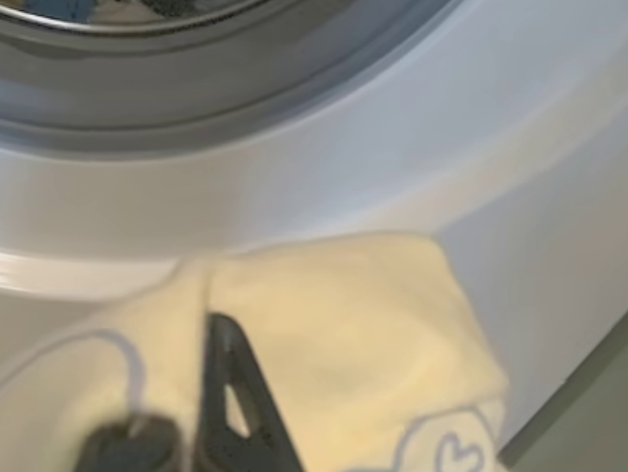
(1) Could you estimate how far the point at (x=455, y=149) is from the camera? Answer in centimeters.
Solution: 35.0 centimeters
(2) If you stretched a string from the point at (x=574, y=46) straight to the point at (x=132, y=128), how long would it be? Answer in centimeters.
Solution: 17.9 centimeters
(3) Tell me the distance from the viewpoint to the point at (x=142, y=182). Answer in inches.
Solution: 14.1 inches
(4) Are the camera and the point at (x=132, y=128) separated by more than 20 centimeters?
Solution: Yes
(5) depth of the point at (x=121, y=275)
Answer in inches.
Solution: 15.2 inches
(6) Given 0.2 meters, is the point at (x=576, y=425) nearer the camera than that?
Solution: No
